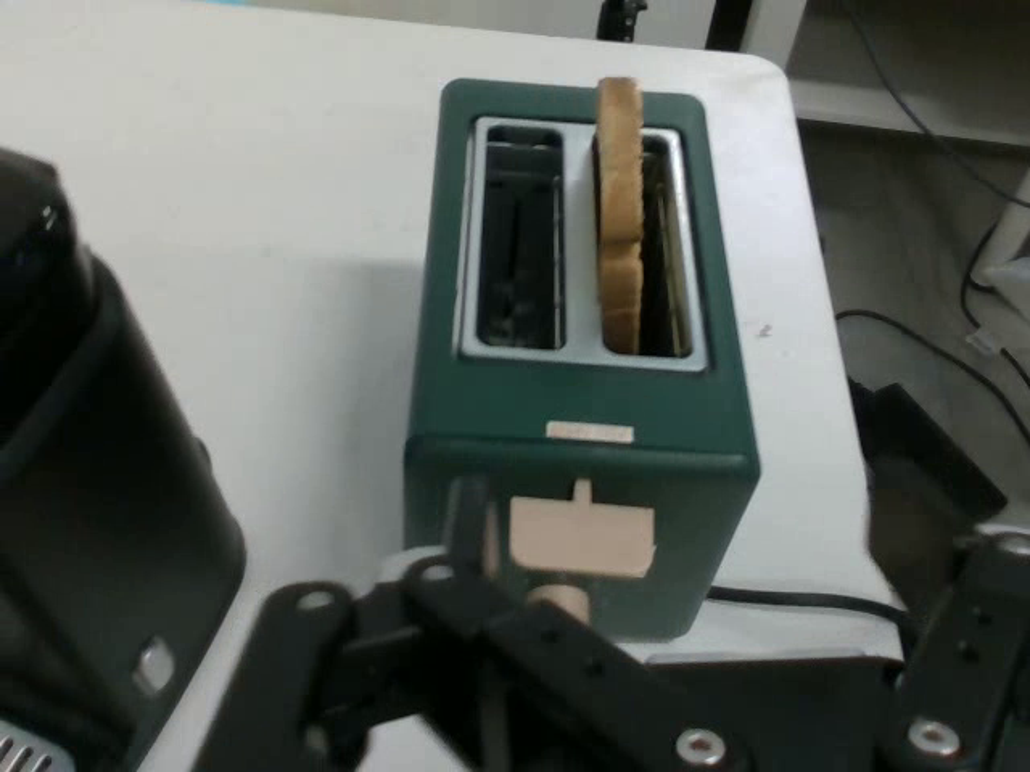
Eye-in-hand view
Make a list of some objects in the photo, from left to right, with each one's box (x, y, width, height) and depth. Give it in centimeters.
black coffee machine: [0, 151, 245, 621], 35.3 cm
green toaster: [404, 80, 356, 560], 34.7 cm
bread slice: [595, 79, 49, 275], 36.0 cm

